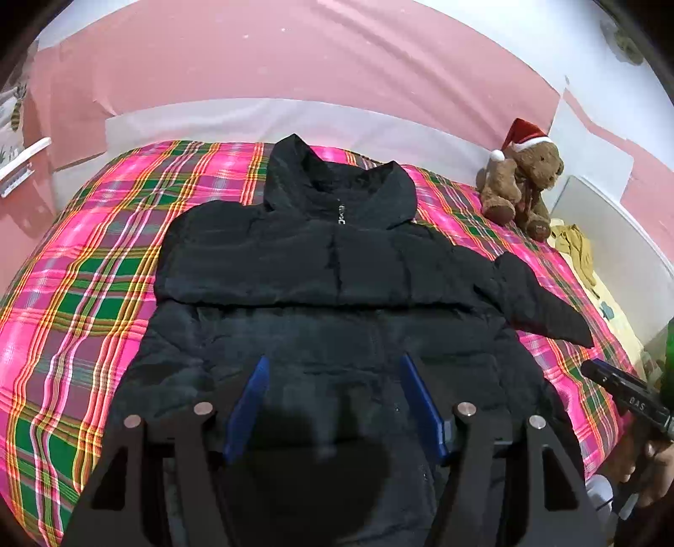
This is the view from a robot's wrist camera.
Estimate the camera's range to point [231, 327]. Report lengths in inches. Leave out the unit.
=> 8.7
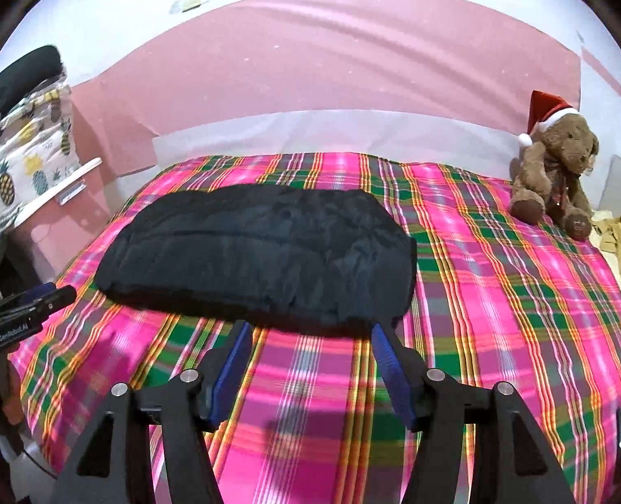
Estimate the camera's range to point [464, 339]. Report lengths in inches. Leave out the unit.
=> 10.6
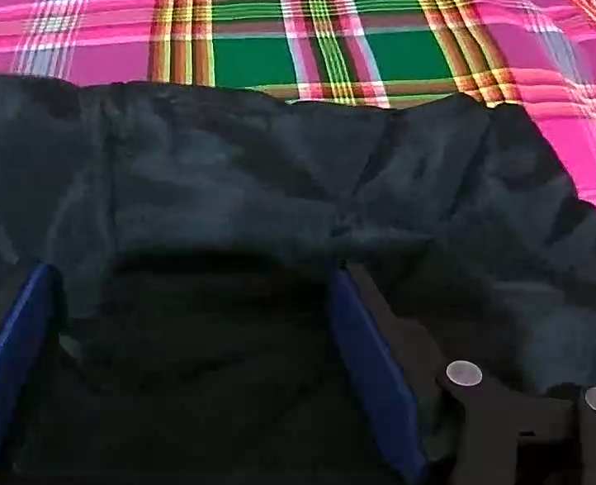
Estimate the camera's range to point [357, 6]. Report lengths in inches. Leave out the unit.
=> 9.2
